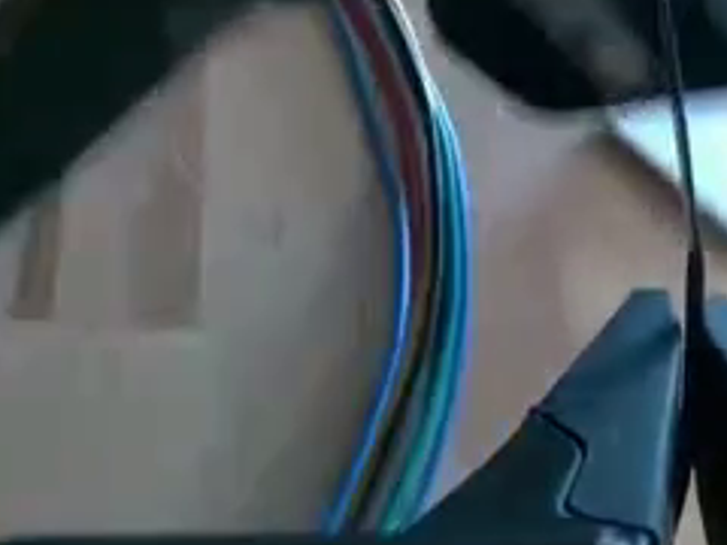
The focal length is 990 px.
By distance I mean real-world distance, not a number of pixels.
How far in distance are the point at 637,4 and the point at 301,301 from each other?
82 millimetres

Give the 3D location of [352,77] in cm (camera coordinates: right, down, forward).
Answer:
(-0.2, -4.3, 22.1)

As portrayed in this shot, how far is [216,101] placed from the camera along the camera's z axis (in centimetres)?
20.4

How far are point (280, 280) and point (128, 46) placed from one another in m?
0.10

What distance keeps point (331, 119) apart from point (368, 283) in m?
0.04

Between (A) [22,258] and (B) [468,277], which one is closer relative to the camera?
(A) [22,258]

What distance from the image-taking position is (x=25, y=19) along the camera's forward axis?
8.2 centimetres

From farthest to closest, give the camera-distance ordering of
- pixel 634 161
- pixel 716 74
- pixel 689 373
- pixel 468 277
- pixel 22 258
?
pixel 634 161
pixel 468 277
pixel 22 258
pixel 716 74
pixel 689 373

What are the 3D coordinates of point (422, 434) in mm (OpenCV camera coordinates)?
(11, 27, 173)

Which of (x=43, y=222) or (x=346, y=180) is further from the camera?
(x=346, y=180)

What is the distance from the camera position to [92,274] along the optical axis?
174 mm

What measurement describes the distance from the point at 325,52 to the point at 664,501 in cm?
17.6

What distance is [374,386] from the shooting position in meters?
0.18

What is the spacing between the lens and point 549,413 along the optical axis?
7.4 cm

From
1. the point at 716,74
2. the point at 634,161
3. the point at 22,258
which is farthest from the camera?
the point at 634,161

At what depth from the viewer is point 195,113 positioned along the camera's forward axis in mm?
200

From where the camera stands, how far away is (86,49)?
8.6cm

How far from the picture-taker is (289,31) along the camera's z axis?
0.22 meters

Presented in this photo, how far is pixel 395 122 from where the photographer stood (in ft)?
0.71

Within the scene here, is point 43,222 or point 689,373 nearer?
point 689,373

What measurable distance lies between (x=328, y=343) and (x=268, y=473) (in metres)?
0.03

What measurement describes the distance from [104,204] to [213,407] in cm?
4.2

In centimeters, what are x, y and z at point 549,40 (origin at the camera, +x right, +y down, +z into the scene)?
(2.7, -3.4, 14.2)
